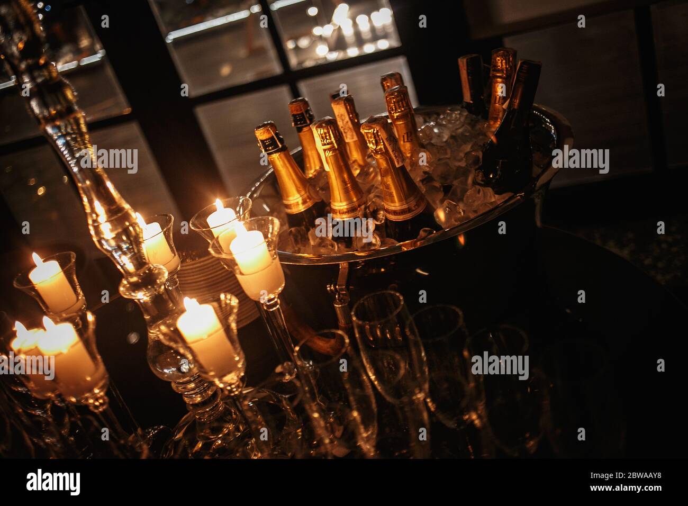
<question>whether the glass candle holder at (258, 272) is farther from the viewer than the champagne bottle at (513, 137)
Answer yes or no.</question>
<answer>No.</answer>
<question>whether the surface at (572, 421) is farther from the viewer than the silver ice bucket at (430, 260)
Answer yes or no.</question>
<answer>No.</answer>
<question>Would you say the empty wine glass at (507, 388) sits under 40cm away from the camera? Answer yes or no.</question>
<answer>No.</answer>
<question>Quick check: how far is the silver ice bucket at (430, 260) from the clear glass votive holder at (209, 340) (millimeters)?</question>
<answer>Approx. 310mm.</answer>
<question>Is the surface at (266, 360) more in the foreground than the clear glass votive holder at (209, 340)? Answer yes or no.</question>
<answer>No.</answer>
